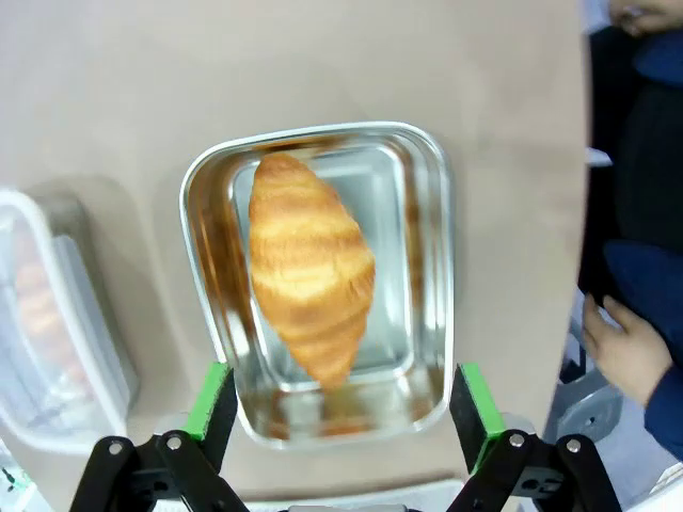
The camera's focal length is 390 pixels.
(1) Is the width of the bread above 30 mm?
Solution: Yes.
